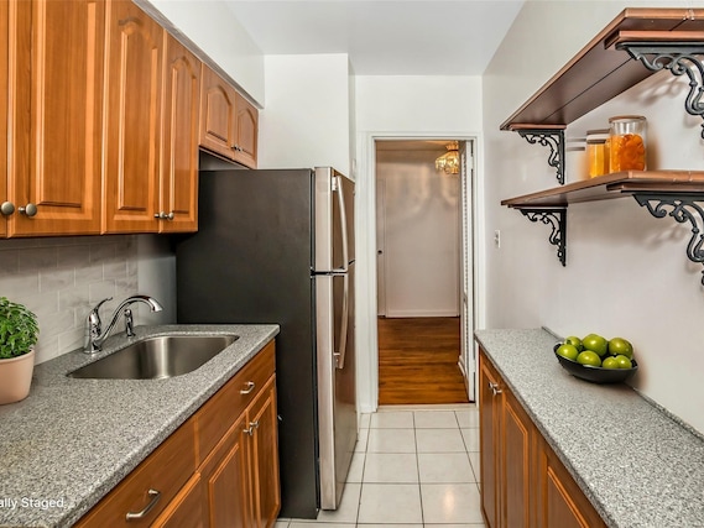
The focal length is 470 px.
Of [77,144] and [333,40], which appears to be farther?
[333,40]

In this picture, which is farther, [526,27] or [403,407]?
[403,407]

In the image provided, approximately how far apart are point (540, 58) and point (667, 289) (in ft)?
4.57

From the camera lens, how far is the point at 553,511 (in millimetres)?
1122

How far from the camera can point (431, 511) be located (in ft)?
7.28

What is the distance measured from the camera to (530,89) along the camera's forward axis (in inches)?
91.2

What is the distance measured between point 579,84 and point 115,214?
146cm

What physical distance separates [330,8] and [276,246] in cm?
129

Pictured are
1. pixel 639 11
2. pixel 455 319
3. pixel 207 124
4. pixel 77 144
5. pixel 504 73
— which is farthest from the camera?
pixel 455 319

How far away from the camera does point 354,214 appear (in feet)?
10.2

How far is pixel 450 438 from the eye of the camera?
2.98m

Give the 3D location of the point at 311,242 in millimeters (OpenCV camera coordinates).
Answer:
(-185, -95, 2115)

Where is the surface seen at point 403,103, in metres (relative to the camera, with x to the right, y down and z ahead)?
(0.38, -1.17, 3.40)

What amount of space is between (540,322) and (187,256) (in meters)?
1.69

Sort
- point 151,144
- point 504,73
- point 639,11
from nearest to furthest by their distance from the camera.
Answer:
point 639,11
point 151,144
point 504,73

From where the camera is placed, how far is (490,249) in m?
3.26

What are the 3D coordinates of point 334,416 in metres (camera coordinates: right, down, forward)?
(-0.08, 0.72, 2.22)

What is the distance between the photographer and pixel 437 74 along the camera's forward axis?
11.1 ft

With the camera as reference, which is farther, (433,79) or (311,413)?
(433,79)

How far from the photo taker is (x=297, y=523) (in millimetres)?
2171

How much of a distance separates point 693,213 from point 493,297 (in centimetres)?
214

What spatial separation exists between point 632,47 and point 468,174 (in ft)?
8.49

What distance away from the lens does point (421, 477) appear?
2.52 metres
